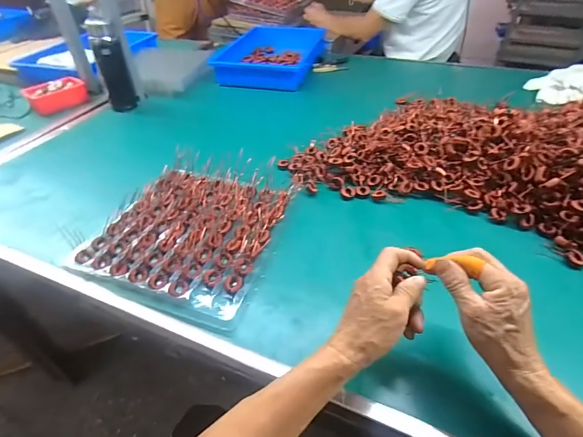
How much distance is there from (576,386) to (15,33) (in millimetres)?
2231

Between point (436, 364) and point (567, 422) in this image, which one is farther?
point (436, 364)

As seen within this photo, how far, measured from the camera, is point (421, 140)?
660 millimetres

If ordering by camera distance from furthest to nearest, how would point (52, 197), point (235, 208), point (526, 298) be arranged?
point (52, 197) → point (235, 208) → point (526, 298)

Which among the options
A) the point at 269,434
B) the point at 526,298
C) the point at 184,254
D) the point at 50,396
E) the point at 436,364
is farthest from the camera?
the point at 50,396

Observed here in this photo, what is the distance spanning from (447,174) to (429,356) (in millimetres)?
344

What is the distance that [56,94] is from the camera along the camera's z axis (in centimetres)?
94.8

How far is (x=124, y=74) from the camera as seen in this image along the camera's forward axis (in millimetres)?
934

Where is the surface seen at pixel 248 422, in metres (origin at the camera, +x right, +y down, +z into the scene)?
(-0.037, 0.174, 0.286)

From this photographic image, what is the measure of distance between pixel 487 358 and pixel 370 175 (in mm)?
404

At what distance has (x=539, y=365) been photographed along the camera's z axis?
1.040ft

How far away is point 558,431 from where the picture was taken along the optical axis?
29.5 centimetres

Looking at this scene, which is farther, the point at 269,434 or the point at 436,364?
the point at 436,364

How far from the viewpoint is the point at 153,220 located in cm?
57.0

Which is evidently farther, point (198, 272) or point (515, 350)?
point (198, 272)

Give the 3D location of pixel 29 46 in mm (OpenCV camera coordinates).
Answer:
(-1179, -775, 1459)

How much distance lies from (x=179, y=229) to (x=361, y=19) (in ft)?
3.882

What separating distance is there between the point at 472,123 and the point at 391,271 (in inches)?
17.86

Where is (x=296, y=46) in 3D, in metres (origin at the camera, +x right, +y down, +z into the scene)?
(0.018, -0.696, 1.361)

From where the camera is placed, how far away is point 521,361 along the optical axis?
1.025ft

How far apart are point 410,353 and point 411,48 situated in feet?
3.818

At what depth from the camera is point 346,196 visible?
25.21 inches

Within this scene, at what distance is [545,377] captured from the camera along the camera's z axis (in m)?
0.310
